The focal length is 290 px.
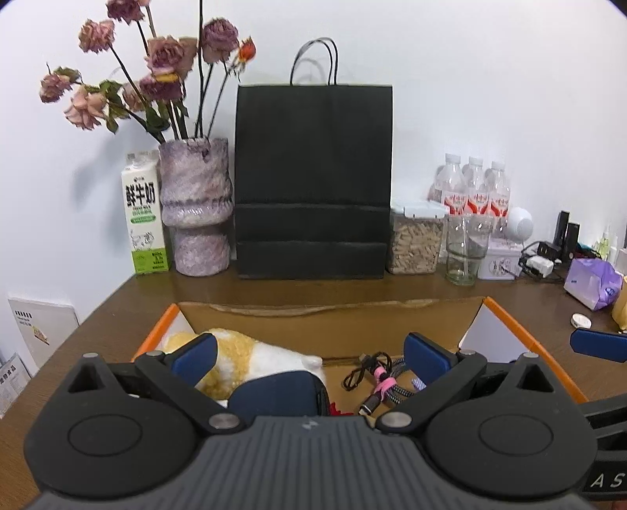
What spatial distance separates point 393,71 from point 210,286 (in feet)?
1.77

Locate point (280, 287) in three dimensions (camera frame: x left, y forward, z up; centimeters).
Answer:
(5.4, 47.7, -5.3)

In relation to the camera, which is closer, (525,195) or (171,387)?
(171,387)

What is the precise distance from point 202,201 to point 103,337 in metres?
0.27

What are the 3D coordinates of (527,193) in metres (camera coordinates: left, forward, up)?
(-0.536, 0.580, 0.158)

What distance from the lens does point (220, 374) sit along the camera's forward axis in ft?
0.62

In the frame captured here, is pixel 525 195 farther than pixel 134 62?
Yes

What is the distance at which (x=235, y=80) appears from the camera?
490 mm

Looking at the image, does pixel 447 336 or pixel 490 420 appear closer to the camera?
pixel 490 420

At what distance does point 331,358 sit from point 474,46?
0.69 metres

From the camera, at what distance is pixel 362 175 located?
45.4 centimetres

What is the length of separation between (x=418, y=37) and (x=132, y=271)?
0.84 m

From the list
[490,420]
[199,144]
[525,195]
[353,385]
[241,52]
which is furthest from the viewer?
[525,195]

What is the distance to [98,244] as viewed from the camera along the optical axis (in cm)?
59.4

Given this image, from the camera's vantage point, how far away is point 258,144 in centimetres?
44.2

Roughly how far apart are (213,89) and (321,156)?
274mm

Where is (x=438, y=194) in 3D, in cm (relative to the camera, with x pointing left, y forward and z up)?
(-25.4, 55.1, 12.5)

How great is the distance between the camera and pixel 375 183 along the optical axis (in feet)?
1.50

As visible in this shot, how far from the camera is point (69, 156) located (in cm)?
51.4

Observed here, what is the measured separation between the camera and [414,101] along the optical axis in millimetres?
515

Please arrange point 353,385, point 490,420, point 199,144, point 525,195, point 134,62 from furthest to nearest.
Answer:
point 525,195 > point 134,62 > point 199,144 > point 353,385 > point 490,420

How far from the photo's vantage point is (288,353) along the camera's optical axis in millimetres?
234

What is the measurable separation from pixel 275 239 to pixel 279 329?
0.754 ft
